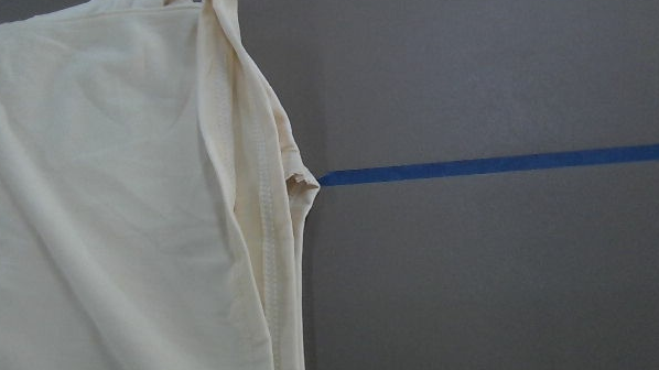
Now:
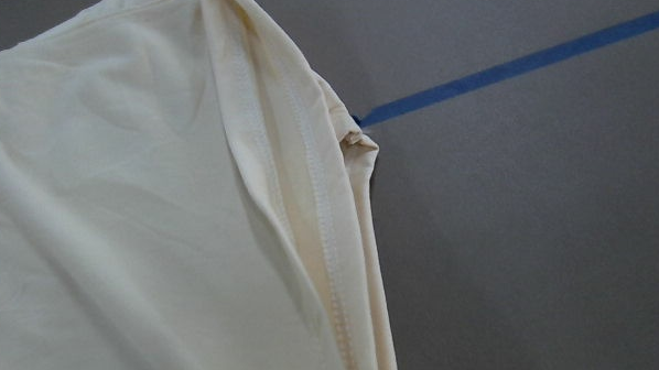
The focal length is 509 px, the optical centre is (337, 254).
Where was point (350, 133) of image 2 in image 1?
[297, 175]
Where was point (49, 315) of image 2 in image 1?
[20, 274]
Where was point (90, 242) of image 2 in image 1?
[65, 218]
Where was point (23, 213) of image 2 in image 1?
[13, 178]
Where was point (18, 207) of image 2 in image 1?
[9, 172]
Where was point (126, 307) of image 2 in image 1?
[84, 282]
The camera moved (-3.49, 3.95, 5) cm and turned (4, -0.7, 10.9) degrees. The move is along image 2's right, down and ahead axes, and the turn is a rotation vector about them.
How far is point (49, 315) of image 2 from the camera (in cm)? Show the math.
Same point in image 1: (20, 274)
Lens distortion: small
Corrected for the turn = (20, 274) rotated by (-4, 0.7, -10.9) degrees = (39, 369)
Disparity in y = 369 - 315 = 54 px
Pixels from centre = 369 - 254 = 115 px
Depth = (focal length * move down - pixels from centre * move ahead) / disparity = (509 * 3.95 - 115 * 5) / 54 = (2010.55 - 575) / 54 = 1435.55 / 54 = 26.6 cm
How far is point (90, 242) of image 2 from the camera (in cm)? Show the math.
Same point in image 1: (65, 218)
Lens distortion: small
Corrected for the turn = (65, 218) rotated by (-4, 0.7, -10.9) degrees = (74, 305)
Disparity in y = 305 - 242 = 63 px
Pixels from centre = 305 - 254 = 51 px
Depth = (focal length * move down - pixels from centre * move ahead) / disparity = (509 * 3.95 - 51 * 5) / 63 = (2010.55 - 255) / 63 = 1755.55 / 63 = 27.9 cm
